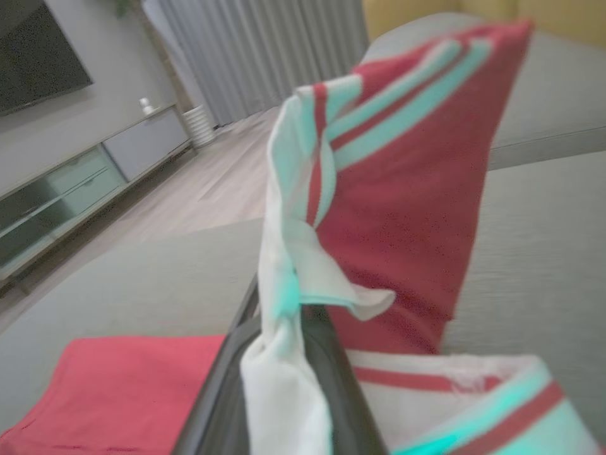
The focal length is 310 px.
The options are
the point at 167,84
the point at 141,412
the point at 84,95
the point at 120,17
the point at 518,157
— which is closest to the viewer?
the point at 141,412

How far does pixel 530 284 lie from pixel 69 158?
2301mm

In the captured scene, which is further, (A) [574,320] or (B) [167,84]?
(B) [167,84]

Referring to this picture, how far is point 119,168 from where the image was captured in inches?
85.66

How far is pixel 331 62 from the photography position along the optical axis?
3299mm

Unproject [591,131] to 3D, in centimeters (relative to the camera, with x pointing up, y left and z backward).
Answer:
(12.0, -36.3, -41.6)

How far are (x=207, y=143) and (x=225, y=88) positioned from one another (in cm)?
80.4

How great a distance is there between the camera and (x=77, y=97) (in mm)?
2214

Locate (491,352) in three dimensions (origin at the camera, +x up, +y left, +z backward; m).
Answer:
(-0.064, -0.096, -0.160)

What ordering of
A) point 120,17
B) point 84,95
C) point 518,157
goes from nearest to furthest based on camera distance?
1. point 518,157
2. point 84,95
3. point 120,17

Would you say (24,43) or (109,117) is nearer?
(24,43)

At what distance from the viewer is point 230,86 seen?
361.4 centimetres

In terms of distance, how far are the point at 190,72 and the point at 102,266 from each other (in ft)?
11.947

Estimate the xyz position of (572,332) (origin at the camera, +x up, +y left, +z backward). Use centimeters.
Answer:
(-5.2, -13.3, -15.6)

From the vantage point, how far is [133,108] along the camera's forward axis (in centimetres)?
267.3

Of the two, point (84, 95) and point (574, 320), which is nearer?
point (574, 320)

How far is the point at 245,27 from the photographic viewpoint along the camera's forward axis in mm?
3257

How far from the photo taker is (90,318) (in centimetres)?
33.4

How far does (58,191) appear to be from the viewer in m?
1.768

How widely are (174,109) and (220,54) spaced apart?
1.053m

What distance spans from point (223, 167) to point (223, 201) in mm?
698

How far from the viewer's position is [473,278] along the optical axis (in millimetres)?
203

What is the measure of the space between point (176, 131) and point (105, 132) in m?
0.598
